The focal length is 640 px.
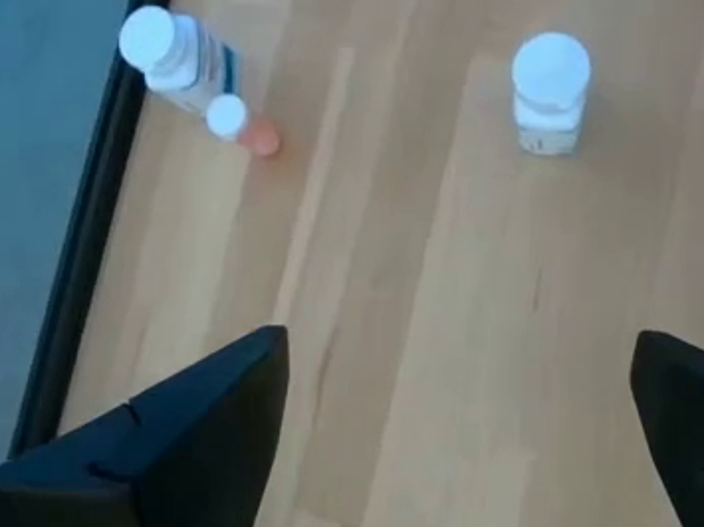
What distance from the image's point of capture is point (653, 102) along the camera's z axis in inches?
14.97

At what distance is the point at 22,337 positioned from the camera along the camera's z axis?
153.7 cm

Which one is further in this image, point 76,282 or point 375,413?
point 76,282

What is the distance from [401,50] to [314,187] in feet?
0.366

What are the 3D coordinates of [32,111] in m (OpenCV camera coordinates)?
(-0.767, -0.367, 1.600)

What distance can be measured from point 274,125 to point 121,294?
16.8cm

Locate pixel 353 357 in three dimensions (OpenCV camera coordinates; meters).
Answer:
(0.002, 0.062, 0.425)

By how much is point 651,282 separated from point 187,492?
357mm

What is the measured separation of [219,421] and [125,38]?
1.248 feet

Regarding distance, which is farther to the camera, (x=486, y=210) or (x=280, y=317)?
(x=280, y=317)

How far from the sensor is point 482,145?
0.412m

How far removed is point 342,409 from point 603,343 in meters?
0.171

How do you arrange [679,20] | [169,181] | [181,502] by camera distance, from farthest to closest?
[169,181] → [679,20] → [181,502]

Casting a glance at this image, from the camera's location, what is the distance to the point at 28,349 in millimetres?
1529

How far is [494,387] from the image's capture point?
394 millimetres

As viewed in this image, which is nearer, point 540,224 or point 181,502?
point 181,502

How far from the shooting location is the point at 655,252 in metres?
0.371

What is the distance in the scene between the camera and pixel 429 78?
42.9 cm

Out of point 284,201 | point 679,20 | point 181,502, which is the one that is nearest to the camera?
point 181,502

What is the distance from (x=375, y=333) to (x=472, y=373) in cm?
6.8

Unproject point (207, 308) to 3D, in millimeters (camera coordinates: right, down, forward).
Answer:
(-101, 31, 463)

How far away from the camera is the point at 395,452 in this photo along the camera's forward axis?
0.409 m

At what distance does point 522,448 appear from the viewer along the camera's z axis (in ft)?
1.261
